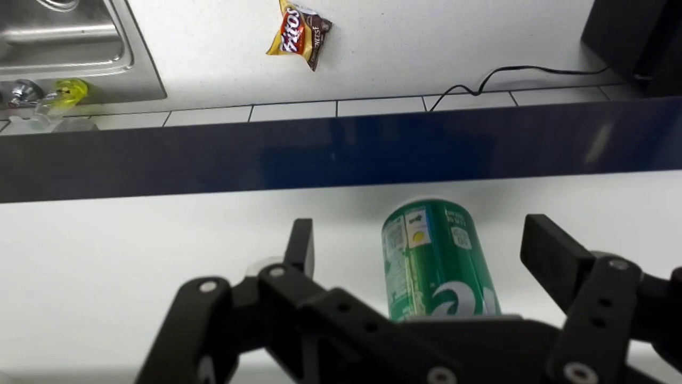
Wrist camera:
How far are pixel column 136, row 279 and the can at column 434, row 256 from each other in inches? approx 8.7 inches
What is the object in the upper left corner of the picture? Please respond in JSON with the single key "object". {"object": "metal sink"}
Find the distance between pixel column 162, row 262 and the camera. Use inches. Close to 10.7 inches.
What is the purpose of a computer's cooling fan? A cooling fan moves air through the computer to carry heat away from its components.
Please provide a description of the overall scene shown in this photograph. A gripper with two black fingers is positioned around a green can on a white surface. Beyond a dark raised strip lies another pale surface holding a small snack bag, with part of a metal sink at the upper left. A black cable leads to a dark object at the upper right.
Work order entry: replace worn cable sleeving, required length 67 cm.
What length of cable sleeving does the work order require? 67 cm
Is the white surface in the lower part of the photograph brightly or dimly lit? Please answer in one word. Brightly
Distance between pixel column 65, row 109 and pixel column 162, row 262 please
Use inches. My estimate is 30.5 inches.
